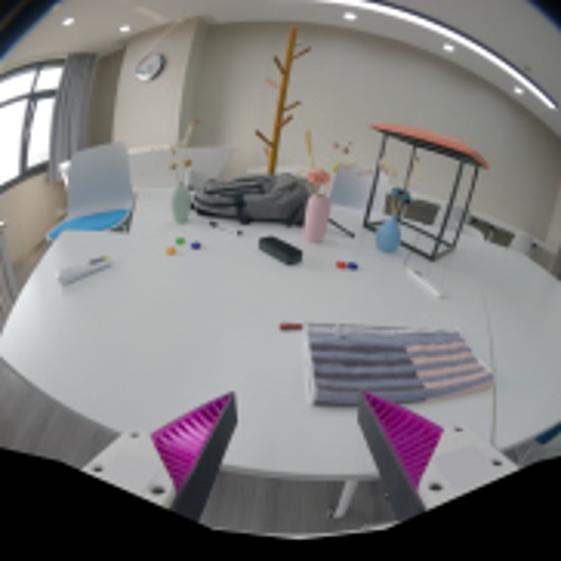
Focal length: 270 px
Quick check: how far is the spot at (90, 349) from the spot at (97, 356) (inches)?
0.9 in
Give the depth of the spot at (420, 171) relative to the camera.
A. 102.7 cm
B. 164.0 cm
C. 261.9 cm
C.
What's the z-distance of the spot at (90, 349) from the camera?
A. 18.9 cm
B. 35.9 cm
B.
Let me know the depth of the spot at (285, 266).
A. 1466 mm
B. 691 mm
B.
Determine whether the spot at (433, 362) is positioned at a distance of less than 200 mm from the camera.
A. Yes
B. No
B.
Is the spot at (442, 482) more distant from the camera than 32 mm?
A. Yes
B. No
A.
